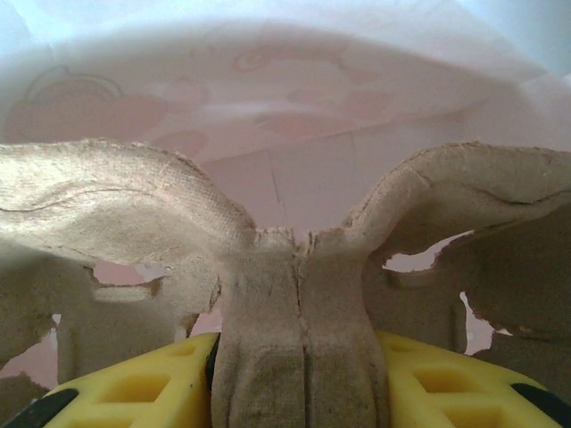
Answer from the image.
Which of the two, the spot at pixel 259,144 or the brown pulp cup carrier @ 299,294, is further from the camera? Answer: spot at pixel 259,144
How far is the spot at pixel 384,215 from me, looking through this camera in cm? Round it. Answer: 7
How far is the spot at pixel 538,289 from me, looking through this camera in cm? Round it. Answer: 10
What depth would a depth sensor at the camera report for the spot at pixel 228,142 in cm? Round it. Answer: 26
